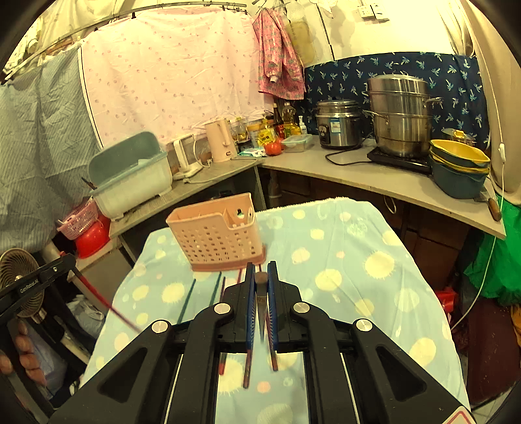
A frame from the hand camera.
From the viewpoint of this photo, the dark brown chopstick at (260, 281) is 10.4cm away.
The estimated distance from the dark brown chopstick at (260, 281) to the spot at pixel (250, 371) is 24.1cm.
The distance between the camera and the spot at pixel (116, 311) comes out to 37.2cm.
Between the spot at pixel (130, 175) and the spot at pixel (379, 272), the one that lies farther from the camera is the spot at pixel (130, 175).
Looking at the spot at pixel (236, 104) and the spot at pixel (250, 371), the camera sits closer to the spot at pixel (250, 371).
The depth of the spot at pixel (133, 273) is 49.9cm.
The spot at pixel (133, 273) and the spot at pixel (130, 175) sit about 44.3cm from each other.
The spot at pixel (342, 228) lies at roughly 47.0cm from the camera.
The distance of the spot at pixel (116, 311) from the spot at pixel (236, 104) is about 132.9cm.
